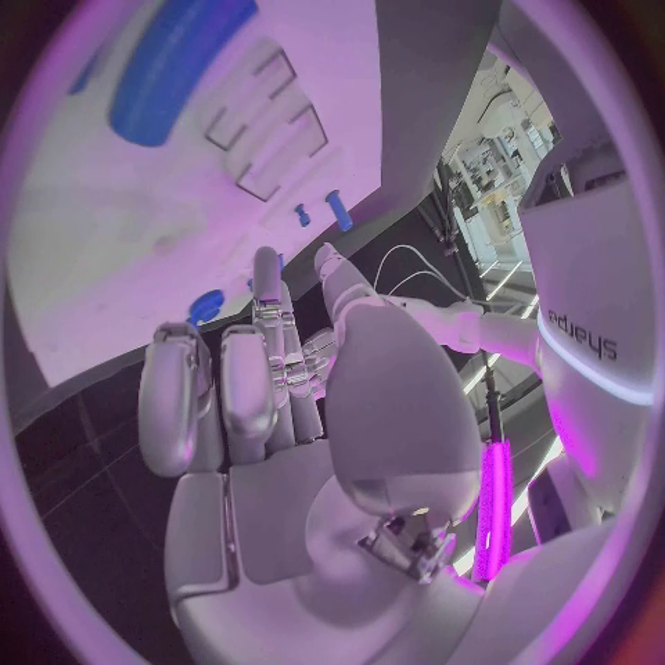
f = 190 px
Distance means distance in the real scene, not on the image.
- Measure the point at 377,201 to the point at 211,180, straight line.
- About 34.6 cm
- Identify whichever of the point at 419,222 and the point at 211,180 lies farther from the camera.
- The point at 419,222
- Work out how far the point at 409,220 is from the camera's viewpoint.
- About 63.2 cm
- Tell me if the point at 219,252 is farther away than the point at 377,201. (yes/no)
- No
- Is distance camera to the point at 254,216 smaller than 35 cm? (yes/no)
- Yes
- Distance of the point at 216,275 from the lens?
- About 22.6 cm
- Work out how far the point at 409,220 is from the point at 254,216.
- About 64.9 cm
